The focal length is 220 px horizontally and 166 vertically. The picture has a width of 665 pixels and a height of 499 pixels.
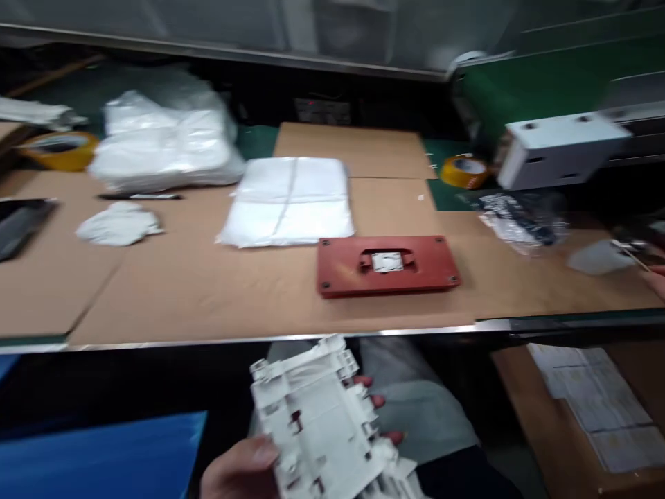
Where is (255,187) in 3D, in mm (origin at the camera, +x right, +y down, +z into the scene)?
(-146, -164, 490)

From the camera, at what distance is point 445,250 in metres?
0.33

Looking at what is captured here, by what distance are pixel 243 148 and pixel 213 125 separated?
7.4 centimetres

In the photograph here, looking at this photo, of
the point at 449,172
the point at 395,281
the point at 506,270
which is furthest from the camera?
the point at 449,172

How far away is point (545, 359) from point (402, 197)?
2.546 ft

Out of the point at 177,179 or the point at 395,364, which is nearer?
the point at 395,364

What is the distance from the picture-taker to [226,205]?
0.47 metres

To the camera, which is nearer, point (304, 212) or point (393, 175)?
point (304, 212)

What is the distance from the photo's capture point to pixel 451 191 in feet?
1.60

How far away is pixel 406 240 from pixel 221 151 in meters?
0.46

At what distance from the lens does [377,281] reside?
31.2 centimetres

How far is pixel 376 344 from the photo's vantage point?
487 mm

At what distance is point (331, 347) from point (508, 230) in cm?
42.9

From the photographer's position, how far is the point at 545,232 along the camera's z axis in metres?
0.36

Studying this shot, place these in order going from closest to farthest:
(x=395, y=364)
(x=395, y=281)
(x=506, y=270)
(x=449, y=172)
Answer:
(x=395, y=281), (x=506, y=270), (x=395, y=364), (x=449, y=172)

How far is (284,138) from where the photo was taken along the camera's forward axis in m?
0.62

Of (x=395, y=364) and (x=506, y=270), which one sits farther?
(x=395, y=364)

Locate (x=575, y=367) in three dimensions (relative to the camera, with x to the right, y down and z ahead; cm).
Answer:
(72.2, 47.3, 52.3)

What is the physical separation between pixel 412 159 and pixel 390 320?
54.1cm

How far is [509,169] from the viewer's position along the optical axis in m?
0.25

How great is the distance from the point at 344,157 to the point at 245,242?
1.225 feet

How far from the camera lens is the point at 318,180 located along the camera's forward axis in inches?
19.99

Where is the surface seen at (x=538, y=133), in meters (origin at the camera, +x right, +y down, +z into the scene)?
(0.234, -0.179, 0.209)
